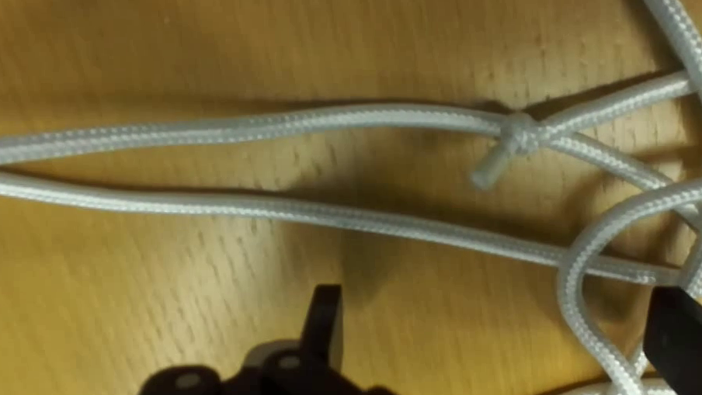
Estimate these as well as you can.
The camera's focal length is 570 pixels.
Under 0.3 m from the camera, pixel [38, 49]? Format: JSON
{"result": true}

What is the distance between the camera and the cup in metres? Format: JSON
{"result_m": null}

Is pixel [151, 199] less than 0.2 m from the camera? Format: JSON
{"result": true}

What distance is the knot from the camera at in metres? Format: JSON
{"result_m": 0.150}

